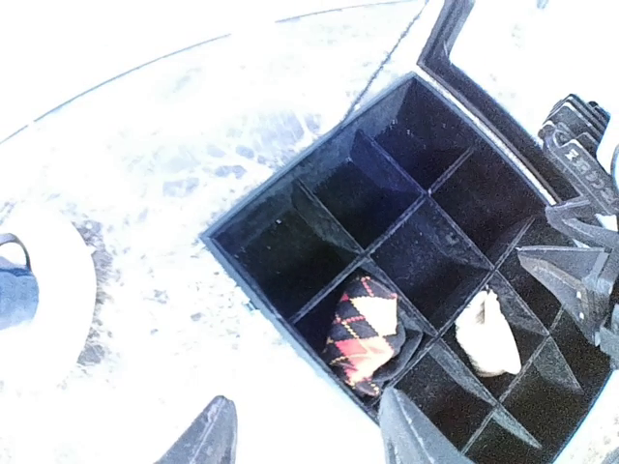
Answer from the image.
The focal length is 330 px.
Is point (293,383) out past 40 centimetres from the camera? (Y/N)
N
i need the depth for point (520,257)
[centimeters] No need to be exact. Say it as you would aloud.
eighteen centimetres
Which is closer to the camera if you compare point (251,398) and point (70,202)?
point (251,398)
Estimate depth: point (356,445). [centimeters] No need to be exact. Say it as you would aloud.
twenty-six centimetres
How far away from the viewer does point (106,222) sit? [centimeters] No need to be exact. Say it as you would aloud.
thirty-one centimetres
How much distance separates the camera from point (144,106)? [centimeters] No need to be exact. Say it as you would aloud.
thirty-five centimetres
